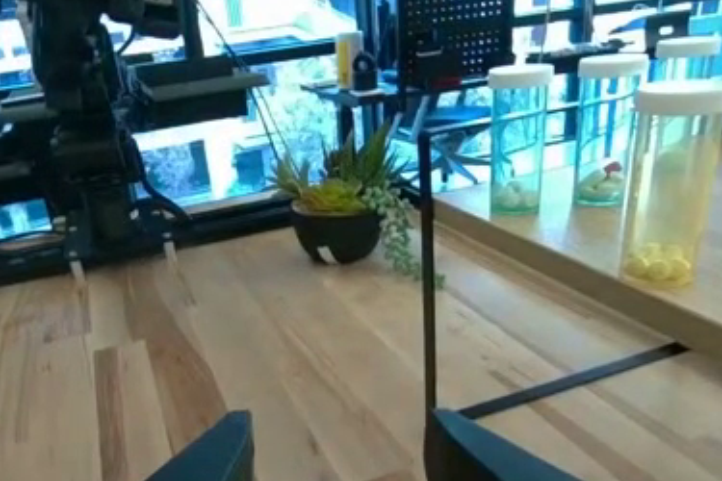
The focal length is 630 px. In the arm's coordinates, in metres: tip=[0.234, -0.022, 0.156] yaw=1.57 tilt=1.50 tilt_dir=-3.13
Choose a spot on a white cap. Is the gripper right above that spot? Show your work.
White cap: pixel (676, 97)
Going straight down, the gripper lands: below the image
Error right in the image ≈ 0.107 m
Error up in the image ≈ 0.099 m
Image right, in the arm's axes = (cos(yaw), sin(yaw)) = (cos(1.57), sin(1.57)) = (0.001, 1.000)
Image up, in the arm's axes = (-sin(yaw), cos(yaw)) = (-1.000, 0.001)
Move = error right * image right + error up * image up = 0.107 * (0.001, 1.000) + 0.099 * (-1.000, 0.001) = (-0.099, 0.107) m
New position = tip + move = (0.234, -0.022) + (-0.099, 0.107) = (0.135, 0.085) m
Distance to move = sqrt((-0.099)^2 + 0.107^2) = 0.146 m
Lined up (within 0.02 m)? 0.146 >= 0.02, so no
